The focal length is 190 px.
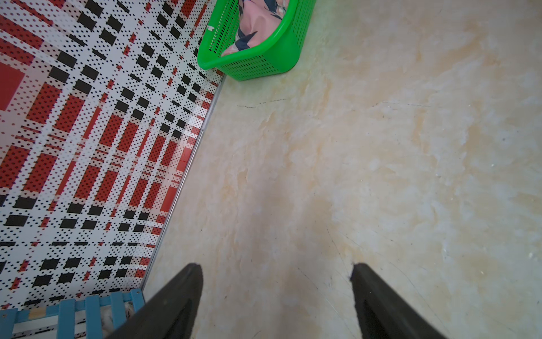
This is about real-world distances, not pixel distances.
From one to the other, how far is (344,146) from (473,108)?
0.473ft

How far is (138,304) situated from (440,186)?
1.997ft

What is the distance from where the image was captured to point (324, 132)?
0.312 meters

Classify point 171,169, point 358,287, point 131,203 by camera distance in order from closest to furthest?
point 358,287
point 131,203
point 171,169

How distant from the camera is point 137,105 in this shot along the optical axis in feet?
1.508

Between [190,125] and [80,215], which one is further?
[190,125]

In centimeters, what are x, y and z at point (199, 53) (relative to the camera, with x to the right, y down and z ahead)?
(-17.5, -25.4, 45.0)

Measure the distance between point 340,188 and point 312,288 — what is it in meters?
0.131

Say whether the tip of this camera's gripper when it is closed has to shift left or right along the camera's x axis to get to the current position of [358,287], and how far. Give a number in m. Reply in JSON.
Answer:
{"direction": "right", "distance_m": 0.039}

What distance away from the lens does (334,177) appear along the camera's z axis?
28.0cm

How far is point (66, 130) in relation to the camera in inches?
14.77

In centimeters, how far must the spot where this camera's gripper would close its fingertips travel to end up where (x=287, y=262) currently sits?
20.3

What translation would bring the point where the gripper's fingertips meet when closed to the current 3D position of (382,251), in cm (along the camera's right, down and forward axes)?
(12.9, 4.2, 12.8)

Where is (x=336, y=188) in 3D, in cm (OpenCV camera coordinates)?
(9.2, 2.9, 27.4)

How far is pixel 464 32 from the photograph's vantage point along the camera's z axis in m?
0.245

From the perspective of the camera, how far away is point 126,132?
45.2 cm

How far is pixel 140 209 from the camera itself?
0.505m

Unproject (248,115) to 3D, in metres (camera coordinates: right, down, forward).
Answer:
(-0.056, -0.111, 0.434)

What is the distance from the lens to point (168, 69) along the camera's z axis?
0.496m

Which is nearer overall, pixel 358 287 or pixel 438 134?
pixel 358 287

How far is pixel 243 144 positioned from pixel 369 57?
273 millimetres

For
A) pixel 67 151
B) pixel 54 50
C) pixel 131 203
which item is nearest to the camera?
pixel 54 50

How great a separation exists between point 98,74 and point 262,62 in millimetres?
345

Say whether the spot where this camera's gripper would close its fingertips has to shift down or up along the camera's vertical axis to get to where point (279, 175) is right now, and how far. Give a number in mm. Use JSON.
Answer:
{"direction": "up", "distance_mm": 38}

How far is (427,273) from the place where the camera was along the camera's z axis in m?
0.197

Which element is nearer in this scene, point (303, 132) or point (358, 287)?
point (358, 287)

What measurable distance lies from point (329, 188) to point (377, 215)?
0.227ft
